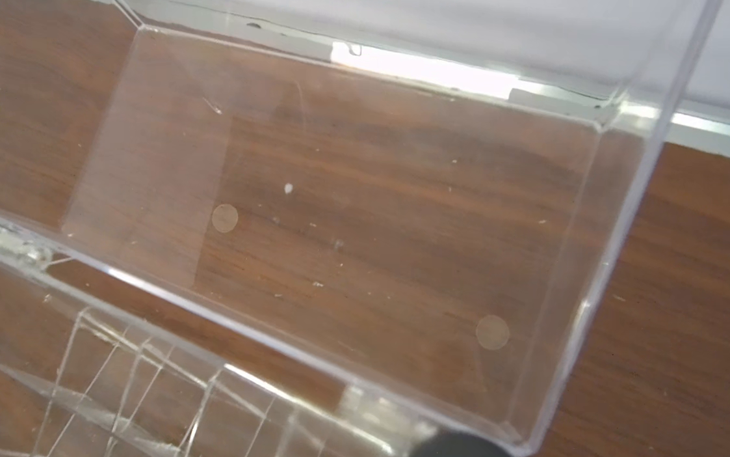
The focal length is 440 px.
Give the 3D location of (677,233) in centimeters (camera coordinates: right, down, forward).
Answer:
(14.7, 0.4, 22.8)

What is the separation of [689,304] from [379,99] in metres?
0.185

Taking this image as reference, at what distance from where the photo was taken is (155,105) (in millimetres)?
300

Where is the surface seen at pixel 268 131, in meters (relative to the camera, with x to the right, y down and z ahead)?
(-0.062, -0.056, 0.278)

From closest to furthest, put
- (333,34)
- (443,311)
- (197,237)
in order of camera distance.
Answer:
(443,311) < (197,237) < (333,34)

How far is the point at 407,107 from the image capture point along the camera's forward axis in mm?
276

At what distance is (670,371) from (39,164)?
37.3 centimetres

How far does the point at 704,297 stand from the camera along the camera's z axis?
0.691 feet

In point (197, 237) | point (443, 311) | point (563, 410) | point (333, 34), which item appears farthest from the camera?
point (333, 34)

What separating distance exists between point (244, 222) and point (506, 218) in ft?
0.458

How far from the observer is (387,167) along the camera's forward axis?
25.5cm

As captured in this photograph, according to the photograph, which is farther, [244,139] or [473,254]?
[244,139]

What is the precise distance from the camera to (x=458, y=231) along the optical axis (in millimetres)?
232

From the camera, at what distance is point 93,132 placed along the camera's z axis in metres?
0.292

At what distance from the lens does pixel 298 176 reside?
0.846 feet

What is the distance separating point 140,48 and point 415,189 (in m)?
0.243

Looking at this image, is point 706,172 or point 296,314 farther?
point 706,172

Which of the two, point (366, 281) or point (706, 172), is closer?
point (366, 281)

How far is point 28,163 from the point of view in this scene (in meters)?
0.281

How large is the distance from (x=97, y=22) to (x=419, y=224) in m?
0.315

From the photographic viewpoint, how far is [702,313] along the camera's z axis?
0.678ft

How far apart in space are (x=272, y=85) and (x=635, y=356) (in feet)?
0.810

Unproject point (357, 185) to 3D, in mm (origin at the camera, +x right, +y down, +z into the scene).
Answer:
(-5, -21, 250)
